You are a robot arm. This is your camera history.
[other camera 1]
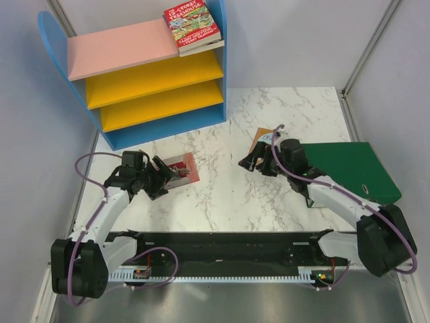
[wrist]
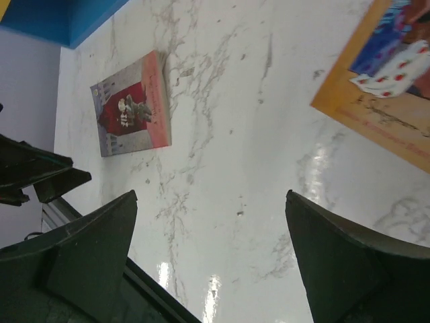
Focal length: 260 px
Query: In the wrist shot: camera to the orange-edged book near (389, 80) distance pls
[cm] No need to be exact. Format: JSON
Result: {"answer_cm": 18}
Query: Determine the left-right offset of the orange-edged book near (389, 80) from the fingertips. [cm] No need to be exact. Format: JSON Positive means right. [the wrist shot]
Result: {"right_cm": 13}
